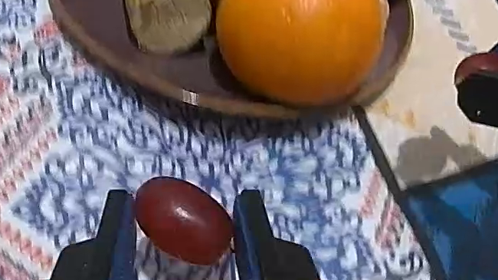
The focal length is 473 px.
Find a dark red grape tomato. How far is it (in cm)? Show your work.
Position in the image: (184, 222)
Edge pixels: (163, 253), (204, 190)
Apparent size = √((204 − 163)² + (253 − 190)²) = 75 px
Real size ≈ 2.0 cm
Distance from the camera = focal length × real size / apparent size = 473 × 2.0 / 75 = 12.6 cm
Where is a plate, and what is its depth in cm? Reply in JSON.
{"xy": [95, 21], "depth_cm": 20.2}
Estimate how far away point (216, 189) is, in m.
0.177
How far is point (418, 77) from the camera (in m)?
0.227
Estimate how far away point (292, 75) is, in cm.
16.5
